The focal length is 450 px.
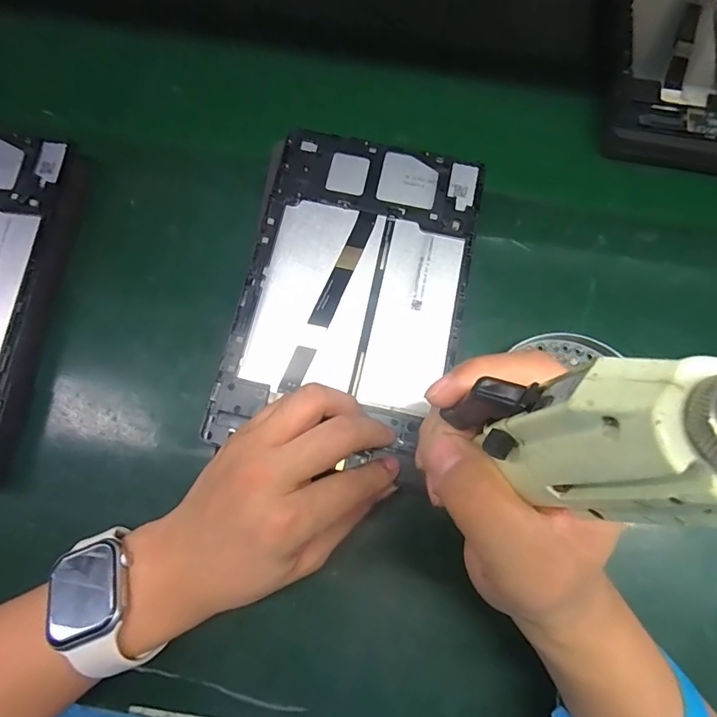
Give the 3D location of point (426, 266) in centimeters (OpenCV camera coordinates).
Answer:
(4.8, -6.5, 31.5)

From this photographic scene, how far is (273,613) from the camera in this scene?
0.912 ft

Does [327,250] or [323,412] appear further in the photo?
[327,250]

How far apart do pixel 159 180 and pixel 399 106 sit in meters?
0.229

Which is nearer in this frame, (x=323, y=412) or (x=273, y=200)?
(x=323, y=412)

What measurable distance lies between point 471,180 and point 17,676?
0.403 m

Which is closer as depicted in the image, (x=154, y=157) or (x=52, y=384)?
(x=52, y=384)

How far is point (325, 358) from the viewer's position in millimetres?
296

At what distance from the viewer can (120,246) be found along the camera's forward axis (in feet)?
1.121

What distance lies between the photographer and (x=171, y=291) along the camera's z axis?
0.345 m

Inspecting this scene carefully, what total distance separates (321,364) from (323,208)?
11.5 cm

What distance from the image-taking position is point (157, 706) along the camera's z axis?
0.262m

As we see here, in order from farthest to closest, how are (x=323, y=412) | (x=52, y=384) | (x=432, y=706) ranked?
1. (x=52, y=384)
2. (x=432, y=706)
3. (x=323, y=412)

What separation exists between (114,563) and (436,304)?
24.2cm

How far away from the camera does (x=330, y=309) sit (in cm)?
30.3

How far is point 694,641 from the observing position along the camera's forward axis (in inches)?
10.97

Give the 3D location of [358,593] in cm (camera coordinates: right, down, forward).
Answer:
(0.0, 15.3, 29.1)

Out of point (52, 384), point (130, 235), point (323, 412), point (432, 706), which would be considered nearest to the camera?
point (323, 412)

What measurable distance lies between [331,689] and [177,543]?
0.440ft

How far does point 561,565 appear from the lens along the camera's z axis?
14.5cm

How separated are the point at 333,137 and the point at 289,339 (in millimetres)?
163

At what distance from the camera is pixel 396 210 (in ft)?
1.054

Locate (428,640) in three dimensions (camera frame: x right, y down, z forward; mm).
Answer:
(46, 184, 290)
